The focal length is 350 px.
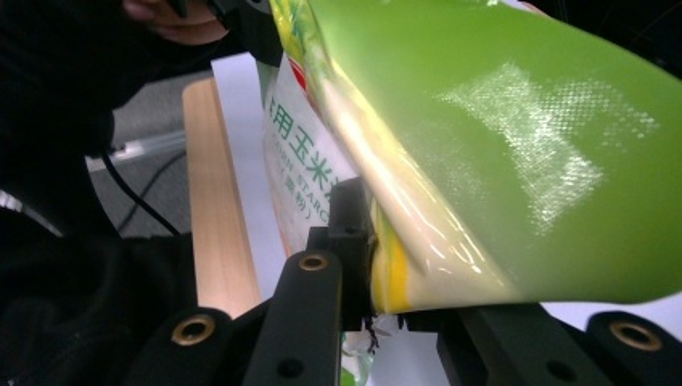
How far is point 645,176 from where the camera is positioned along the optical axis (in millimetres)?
62

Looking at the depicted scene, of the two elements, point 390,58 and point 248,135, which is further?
point 248,135

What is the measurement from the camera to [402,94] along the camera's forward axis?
78mm

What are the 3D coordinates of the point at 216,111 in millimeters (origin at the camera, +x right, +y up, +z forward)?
(-170, 111, 478)

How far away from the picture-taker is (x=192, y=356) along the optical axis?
54 mm

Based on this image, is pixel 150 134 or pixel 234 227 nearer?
pixel 234 227

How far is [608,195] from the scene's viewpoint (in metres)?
0.063

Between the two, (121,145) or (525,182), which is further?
(121,145)

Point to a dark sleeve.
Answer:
(73, 266)

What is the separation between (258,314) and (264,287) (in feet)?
0.812

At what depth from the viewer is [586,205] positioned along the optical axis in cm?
6.4

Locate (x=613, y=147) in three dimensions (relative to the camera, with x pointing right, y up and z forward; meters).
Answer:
(0.050, 0.008, 0.063)

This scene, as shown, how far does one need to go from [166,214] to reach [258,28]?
1.218 metres

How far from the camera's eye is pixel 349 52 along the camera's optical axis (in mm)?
83

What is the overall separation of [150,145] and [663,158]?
1533 mm

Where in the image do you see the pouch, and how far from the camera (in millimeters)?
(499,151), 69 millimeters

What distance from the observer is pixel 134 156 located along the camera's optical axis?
1346 mm

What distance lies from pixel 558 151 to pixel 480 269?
0.087 ft

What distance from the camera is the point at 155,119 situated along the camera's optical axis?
4.692 feet
